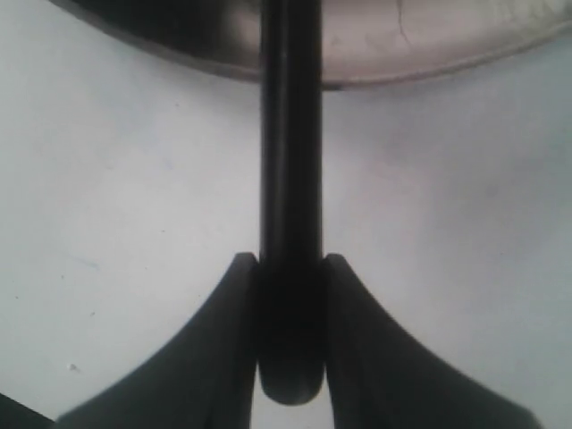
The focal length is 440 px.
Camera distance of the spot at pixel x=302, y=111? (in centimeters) It's about 10.4 centimeters away.
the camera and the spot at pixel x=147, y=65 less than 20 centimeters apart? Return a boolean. true
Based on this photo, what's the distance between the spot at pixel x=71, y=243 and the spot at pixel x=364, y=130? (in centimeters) Somewhere around 11.1 centimeters.
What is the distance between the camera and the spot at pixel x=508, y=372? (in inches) Approximately 6.9 inches.
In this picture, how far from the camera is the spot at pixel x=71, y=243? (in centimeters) The spot at pixel x=71, y=243 sits about 16.1 centimeters away.
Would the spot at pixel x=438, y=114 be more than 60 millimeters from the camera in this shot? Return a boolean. true
